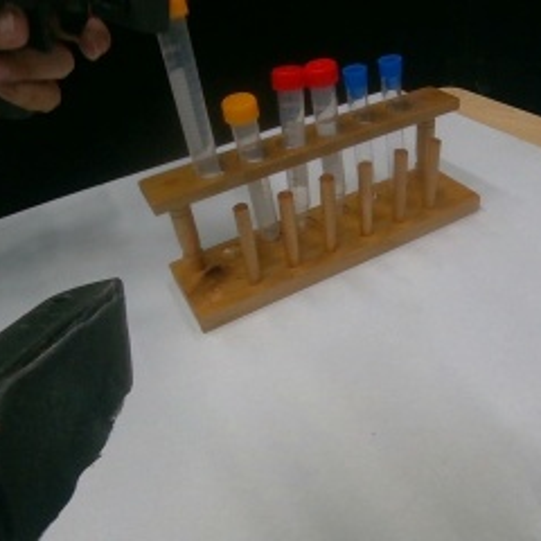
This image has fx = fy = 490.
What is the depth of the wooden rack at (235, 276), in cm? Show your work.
Real span ~ 19.6 cm
Edge pixels: (183, 252), (438, 167)
Apparent span = sqrt((438 - 183)**2 + (252 - 167)**2) = 269 px
Depth = focal length * real span / apparent span = 490 * 19.6 / 269 = 35.7 cm
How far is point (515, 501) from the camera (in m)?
0.22
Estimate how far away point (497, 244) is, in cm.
36.5
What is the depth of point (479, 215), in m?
0.40
